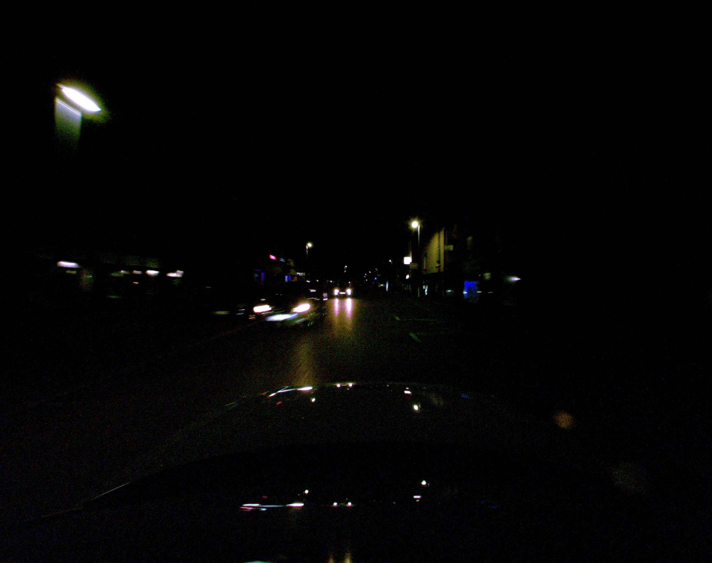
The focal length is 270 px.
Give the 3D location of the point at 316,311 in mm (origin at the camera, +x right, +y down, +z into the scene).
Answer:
(-1676, 1174, 9973)

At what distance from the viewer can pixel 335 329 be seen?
8.97 metres

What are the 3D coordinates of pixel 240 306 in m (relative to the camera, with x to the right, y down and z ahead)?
(-4.64, 0.99, 10.25)

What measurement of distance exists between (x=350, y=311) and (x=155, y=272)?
12.2 meters

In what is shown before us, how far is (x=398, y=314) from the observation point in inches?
492

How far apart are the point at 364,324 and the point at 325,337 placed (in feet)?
8.20

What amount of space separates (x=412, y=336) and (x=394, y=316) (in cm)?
431

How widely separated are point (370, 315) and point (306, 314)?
4204mm

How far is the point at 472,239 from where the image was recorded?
15.7 m

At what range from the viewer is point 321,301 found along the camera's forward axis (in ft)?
35.5

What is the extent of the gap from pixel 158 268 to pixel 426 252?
2081cm

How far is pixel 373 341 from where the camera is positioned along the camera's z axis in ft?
23.1

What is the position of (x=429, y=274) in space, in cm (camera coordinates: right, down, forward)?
(618, -45, 2394)

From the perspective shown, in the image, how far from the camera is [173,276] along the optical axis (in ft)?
68.8

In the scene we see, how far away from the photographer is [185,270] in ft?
60.2

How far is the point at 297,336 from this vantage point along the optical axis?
25.8 ft

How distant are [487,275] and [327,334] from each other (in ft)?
30.6

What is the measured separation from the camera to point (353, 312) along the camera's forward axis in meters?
13.9
